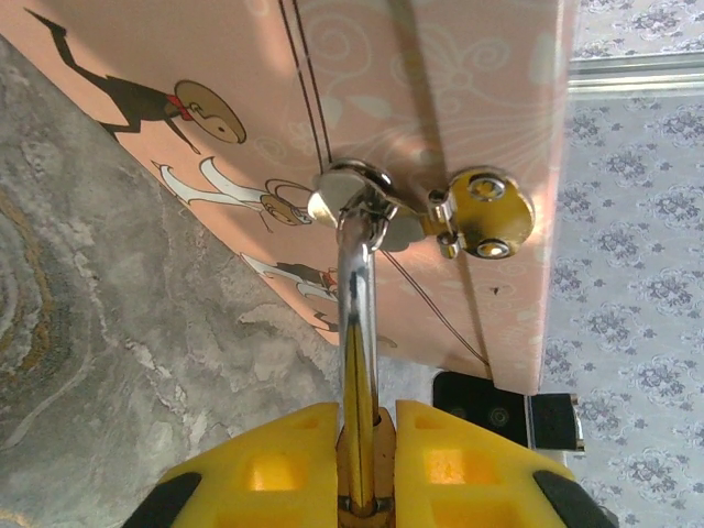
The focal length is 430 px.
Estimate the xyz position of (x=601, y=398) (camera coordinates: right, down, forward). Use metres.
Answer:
(0.322, 0.177, 0.565)

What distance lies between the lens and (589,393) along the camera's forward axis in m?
0.571

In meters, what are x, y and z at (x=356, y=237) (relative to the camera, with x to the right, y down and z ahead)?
(0.000, -0.004, 0.069)

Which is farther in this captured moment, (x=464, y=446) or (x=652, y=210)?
(x=652, y=210)

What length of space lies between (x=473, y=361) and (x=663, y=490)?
1.823 ft

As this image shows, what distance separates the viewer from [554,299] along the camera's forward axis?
611 millimetres

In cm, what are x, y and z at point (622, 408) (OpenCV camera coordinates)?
(34.3, 18.6, 55.3)

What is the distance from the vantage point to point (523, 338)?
0.112m

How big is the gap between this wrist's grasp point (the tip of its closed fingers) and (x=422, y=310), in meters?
0.037

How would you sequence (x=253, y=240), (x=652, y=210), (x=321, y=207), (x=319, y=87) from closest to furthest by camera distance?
(x=319, y=87), (x=321, y=207), (x=253, y=240), (x=652, y=210)

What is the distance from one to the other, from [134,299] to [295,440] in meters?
0.053

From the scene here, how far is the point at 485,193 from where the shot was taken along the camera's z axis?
63 mm

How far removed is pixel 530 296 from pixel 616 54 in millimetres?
681

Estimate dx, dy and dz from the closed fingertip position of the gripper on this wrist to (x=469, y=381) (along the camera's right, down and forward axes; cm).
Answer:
(4.9, 1.8, 10.2)

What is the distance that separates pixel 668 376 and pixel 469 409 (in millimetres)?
498

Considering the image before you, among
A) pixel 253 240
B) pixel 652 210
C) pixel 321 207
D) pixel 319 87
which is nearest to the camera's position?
pixel 319 87

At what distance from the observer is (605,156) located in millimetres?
621

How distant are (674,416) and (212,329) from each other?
0.620m

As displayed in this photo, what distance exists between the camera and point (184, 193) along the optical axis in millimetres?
104

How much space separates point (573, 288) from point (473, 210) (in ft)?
2.001

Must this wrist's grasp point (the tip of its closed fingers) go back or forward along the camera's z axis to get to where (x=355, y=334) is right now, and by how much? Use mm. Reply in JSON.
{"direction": "back", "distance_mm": 24}

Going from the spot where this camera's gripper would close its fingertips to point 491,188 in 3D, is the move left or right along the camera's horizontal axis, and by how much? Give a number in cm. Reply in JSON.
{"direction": "right", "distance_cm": 1.8}

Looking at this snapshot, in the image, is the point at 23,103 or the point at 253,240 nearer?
the point at 23,103

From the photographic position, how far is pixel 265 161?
3.18 inches

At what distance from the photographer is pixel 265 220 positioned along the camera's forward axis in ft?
0.345

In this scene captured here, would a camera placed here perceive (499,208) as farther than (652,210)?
No

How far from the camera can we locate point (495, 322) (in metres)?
0.107
